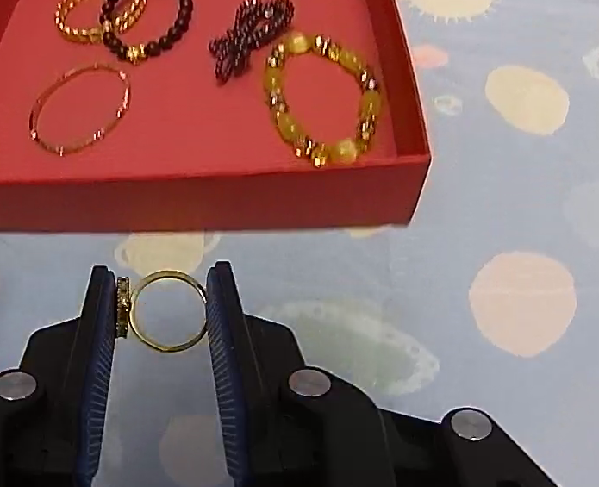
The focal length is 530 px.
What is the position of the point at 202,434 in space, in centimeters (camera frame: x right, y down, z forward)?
(-3.4, 7.4, 19.5)

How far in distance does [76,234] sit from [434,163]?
16.8cm

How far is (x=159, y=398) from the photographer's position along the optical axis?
7.91 inches

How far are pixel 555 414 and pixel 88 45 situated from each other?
31.0 cm

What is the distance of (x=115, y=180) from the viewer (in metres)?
0.185

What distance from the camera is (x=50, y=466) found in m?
0.067

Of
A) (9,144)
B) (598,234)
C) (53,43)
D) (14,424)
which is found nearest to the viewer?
(14,424)

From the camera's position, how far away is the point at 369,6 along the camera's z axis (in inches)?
10.96

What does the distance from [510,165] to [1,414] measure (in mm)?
231

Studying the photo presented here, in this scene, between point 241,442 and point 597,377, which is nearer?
point 241,442

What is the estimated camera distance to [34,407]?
7.4 cm

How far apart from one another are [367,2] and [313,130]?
0.096 metres

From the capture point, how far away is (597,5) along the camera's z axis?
0.924 feet

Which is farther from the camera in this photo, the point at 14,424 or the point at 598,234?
the point at 598,234

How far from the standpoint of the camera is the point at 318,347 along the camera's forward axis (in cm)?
20.9

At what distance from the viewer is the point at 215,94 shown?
26.2cm

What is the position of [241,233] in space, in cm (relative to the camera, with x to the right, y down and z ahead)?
(-2.5, -0.4, 22.9)

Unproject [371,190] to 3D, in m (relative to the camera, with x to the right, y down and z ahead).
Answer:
(0.027, -0.019, 0.198)

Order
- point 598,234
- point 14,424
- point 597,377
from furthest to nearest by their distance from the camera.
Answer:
point 598,234, point 597,377, point 14,424

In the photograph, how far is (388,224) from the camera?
22.7 centimetres

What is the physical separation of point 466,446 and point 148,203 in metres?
0.161

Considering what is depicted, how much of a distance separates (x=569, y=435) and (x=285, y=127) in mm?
187
